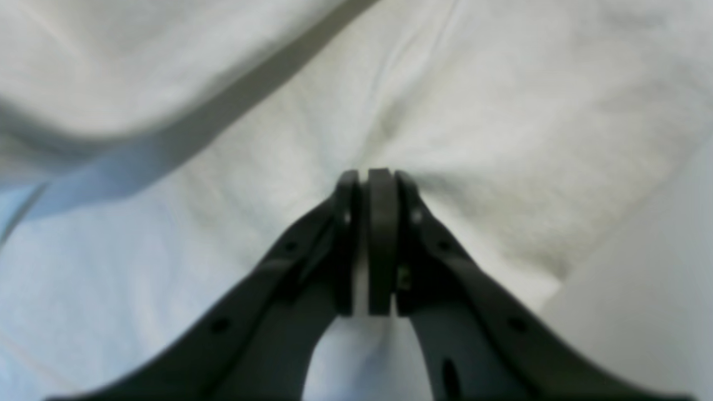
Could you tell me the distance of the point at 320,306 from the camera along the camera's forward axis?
0.303 ft

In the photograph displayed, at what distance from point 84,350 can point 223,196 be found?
0.290 ft

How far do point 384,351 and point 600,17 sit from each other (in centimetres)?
14.8

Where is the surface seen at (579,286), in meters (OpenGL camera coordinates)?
(0.092, -0.035, -0.134)

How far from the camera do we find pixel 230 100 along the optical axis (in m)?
0.13

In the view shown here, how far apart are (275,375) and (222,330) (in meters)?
0.02

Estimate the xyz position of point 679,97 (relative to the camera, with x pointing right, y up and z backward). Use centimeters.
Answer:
(11.8, 3.8, -11.9)

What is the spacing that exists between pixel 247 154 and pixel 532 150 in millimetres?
107

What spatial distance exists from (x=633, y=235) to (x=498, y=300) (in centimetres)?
10.1

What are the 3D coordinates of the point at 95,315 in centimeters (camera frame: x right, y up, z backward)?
(-10.5, -4.7, -14.0)

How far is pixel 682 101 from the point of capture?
0.12m

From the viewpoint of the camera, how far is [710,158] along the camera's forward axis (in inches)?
4.72

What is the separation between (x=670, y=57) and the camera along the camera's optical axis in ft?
0.39

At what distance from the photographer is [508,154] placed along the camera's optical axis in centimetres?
12.4

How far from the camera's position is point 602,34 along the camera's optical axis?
0.12 meters

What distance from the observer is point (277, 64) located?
0.13 meters

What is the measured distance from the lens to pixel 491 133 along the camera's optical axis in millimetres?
125
